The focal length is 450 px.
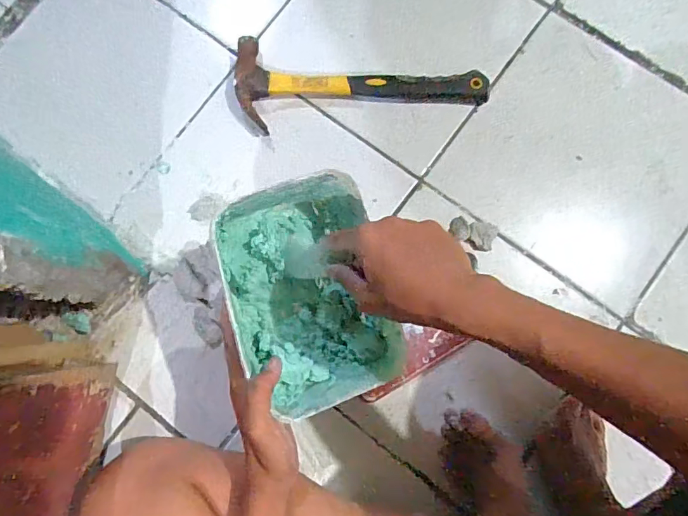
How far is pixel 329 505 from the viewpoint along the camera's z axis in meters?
0.402

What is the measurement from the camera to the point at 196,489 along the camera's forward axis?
381 millimetres

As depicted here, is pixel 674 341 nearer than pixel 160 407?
No

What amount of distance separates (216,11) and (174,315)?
17.07 inches

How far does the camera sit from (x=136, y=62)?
0.614 m

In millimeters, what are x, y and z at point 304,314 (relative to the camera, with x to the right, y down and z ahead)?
(-41, 57, 455)

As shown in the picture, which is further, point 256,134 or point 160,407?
point 256,134

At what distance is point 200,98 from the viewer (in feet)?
1.988

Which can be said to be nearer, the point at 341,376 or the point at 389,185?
the point at 341,376

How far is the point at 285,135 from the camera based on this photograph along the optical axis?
60.1 cm

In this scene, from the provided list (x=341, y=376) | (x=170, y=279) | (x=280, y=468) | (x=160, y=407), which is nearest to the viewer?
(x=280, y=468)

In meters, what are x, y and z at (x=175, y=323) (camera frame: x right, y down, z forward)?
(-0.208, 0.081, 0.539)

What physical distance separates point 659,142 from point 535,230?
7.32 inches

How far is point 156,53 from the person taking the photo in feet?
2.021

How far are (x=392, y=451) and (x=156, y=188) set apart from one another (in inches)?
17.76

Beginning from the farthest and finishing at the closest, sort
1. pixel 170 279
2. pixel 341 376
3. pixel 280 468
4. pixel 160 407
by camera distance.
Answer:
1. pixel 170 279
2. pixel 160 407
3. pixel 341 376
4. pixel 280 468

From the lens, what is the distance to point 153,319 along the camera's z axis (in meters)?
0.537

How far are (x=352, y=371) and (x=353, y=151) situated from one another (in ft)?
0.983

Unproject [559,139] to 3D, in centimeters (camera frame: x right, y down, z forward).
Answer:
(27.7, -15.3, 60.6)

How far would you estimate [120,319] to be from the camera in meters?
0.526

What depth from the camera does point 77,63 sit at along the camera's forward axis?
621mm

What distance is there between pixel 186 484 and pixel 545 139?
1.887ft

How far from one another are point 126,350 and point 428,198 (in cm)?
41.6
